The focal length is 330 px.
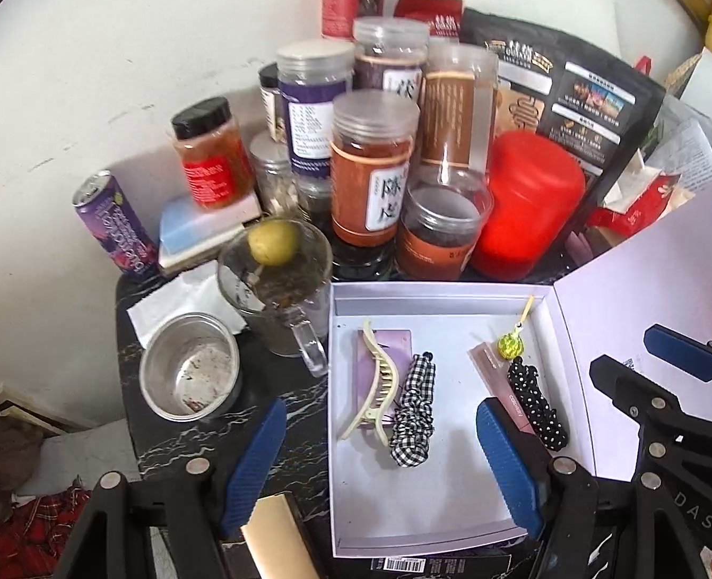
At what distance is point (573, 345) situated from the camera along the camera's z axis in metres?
0.248

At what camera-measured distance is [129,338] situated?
1.019 feet

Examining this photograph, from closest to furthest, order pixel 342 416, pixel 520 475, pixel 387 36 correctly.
pixel 520 475, pixel 387 36, pixel 342 416

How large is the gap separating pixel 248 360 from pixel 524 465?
27.8 cm

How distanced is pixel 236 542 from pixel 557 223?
42.2 cm

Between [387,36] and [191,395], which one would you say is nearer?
[387,36]

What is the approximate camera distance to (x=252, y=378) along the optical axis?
292 millimetres

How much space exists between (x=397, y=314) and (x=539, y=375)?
0.535 ft

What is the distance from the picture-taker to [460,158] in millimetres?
225

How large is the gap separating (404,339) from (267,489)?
0.185 meters

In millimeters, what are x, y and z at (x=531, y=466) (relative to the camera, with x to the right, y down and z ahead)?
(47, 47, 69)

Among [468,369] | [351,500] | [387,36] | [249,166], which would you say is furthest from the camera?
[249,166]

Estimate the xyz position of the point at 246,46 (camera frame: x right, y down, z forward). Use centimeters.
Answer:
(-11.1, -24.0, 24.3)

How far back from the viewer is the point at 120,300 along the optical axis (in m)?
0.339

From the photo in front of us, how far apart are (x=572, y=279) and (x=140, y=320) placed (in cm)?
45.5

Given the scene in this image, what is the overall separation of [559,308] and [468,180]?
0.501ft

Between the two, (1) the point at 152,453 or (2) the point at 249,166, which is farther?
(2) the point at 249,166

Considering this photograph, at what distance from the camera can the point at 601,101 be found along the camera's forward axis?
0.231 metres

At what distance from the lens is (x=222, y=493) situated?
65 mm

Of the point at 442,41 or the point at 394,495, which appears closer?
the point at 394,495

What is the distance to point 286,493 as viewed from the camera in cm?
21.9

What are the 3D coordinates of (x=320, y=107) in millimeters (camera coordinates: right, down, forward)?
(-28, -134, 213)

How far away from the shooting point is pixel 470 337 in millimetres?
312
